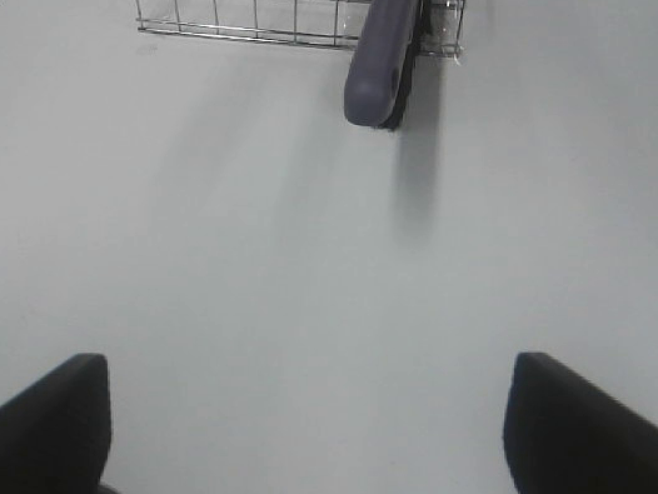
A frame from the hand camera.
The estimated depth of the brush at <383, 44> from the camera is 32 cm.
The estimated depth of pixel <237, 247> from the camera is 42 cm.
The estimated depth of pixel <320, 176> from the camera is 46 cm.
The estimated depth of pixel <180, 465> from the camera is 33 cm.
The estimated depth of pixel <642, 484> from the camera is 8 cm.
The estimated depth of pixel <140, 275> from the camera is 40 cm.
